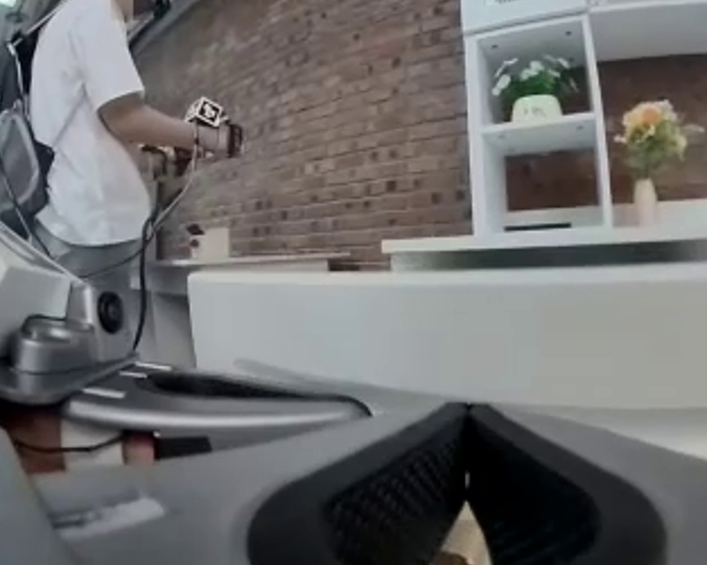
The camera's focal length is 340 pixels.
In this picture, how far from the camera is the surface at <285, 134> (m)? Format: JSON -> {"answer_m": 1.474}
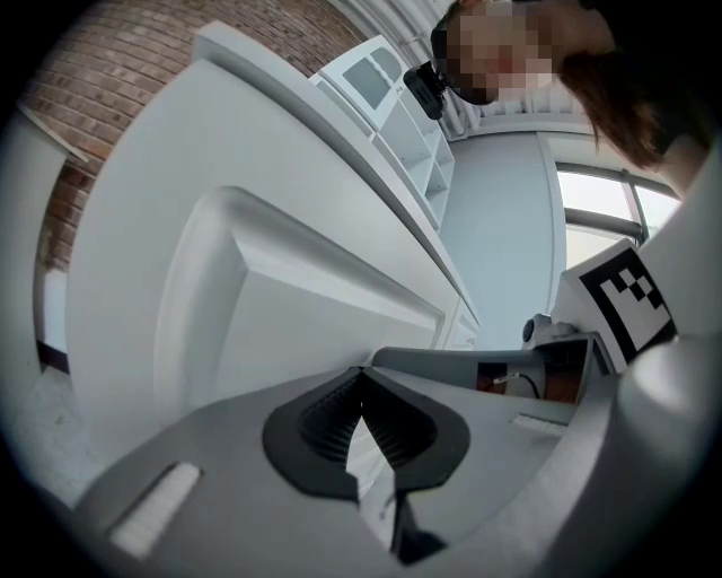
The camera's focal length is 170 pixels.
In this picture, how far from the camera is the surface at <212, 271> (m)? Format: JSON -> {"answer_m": 0.069}
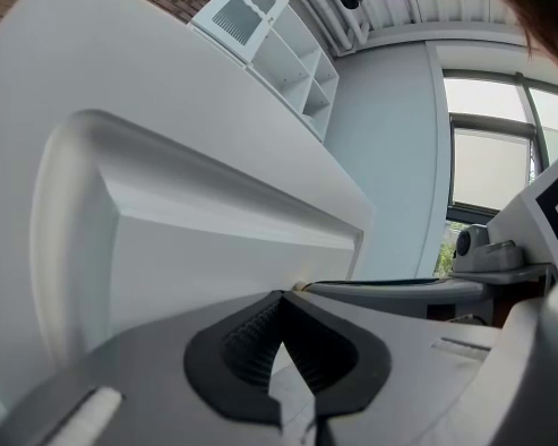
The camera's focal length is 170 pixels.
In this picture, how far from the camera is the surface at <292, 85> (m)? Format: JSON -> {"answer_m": 0.931}
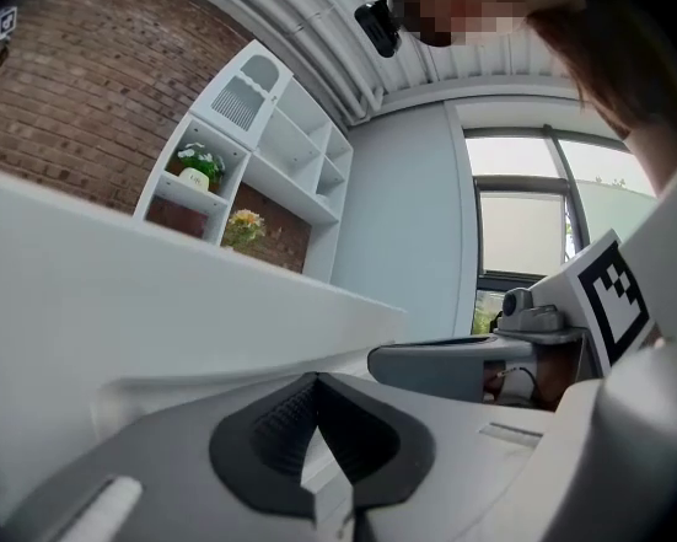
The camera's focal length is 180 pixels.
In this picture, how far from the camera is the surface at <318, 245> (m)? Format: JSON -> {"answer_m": 1.272}
